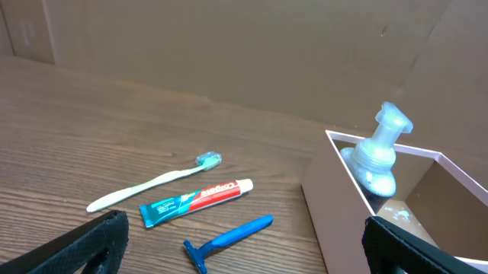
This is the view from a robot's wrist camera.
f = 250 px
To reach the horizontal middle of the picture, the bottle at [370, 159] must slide left.
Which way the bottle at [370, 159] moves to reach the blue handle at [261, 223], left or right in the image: left.
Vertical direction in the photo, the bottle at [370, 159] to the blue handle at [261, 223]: down.
